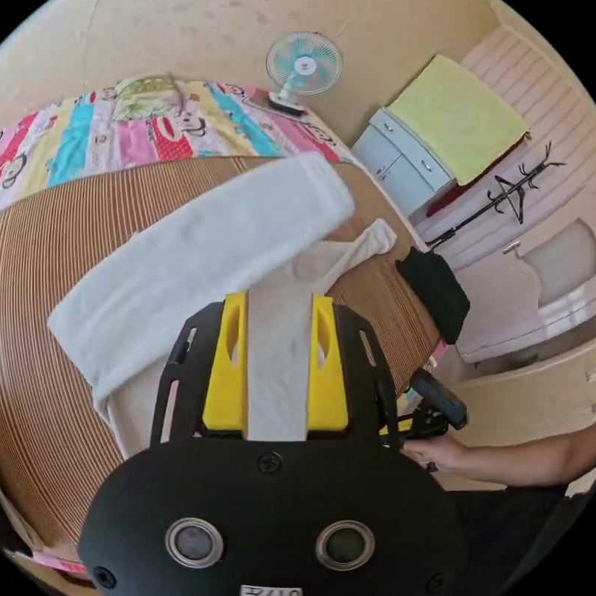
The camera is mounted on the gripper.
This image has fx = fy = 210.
further back: the surface at [354, 177] or the surface at [331, 429]	the surface at [354, 177]
the surface at [396, 154] distance to camera	59.5 inches
camera depth of the surface at [283, 417]	13.7 inches
the surface at [247, 126] observed depth	26.0 inches
the surface at [284, 309] z-depth	16.8 inches
the surface at [211, 122] distance from viewpoint	22.8 inches
point-to-point distance the surface at [331, 429]–the surface at [247, 126]	38.1 inches
